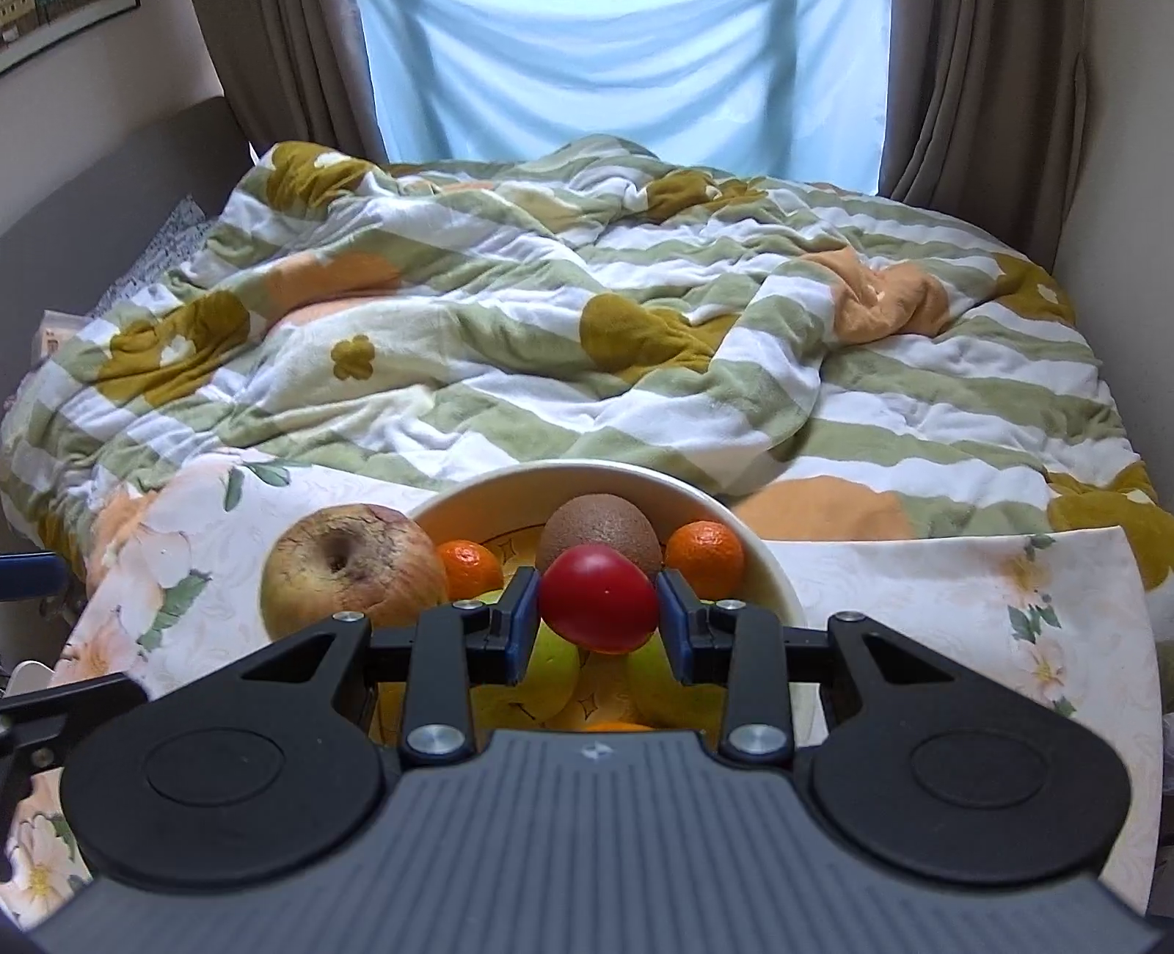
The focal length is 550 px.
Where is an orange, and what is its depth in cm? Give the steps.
Pixel: (706, 555)
Opposite edges: (678, 528), (738, 586)
Apparent span = sqrt((738 - 678)^2 + (586 - 528)^2) = 83 px
Physical span: about 3.3 cm
Depth = focal length * physical span / apparent span = 550 * 3.3 / 83 = 21.9 cm
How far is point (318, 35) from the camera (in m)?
0.90
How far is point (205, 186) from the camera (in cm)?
105.0
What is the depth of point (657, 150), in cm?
118.9
